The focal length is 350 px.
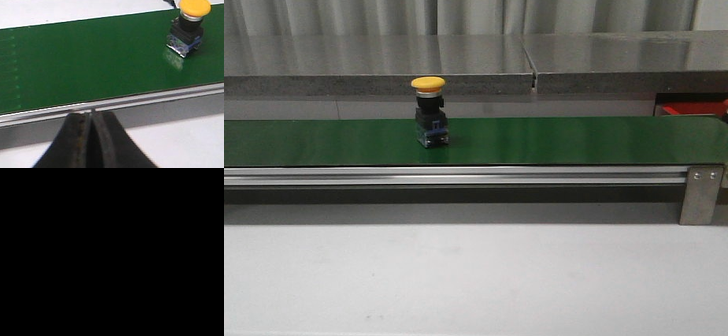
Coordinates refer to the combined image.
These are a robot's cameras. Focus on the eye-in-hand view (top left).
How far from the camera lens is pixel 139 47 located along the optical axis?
0.469m

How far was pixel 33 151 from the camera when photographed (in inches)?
17.21

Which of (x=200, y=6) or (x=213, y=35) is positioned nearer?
(x=200, y=6)

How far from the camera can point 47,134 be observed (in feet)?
1.490

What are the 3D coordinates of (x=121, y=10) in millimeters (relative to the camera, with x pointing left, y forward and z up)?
(-18, 632, 135)

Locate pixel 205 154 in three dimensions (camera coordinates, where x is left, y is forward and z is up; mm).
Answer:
(-116, 455, -88)

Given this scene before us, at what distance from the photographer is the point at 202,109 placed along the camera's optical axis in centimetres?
49.9

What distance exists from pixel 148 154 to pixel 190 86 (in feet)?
0.328

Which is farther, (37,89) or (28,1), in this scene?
(28,1)

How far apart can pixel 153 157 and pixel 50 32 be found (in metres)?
0.214

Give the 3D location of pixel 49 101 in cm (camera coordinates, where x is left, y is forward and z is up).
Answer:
(7.2, 40.1, -2.1)

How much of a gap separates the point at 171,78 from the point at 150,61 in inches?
1.43

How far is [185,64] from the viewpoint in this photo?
452mm

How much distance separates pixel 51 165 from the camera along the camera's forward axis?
0.084 m

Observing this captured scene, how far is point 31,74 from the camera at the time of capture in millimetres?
426

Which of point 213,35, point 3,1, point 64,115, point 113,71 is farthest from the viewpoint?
point 3,1

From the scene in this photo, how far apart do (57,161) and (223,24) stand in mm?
469

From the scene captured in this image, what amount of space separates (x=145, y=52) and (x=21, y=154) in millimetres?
205

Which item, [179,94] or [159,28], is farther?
[159,28]

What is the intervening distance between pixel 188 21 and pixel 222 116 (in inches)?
5.91

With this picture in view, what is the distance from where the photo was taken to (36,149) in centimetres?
43.9

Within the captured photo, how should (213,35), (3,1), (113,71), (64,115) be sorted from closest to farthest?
(64,115) → (113,71) → (213,35) → (3,1)

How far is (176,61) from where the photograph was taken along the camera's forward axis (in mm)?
455
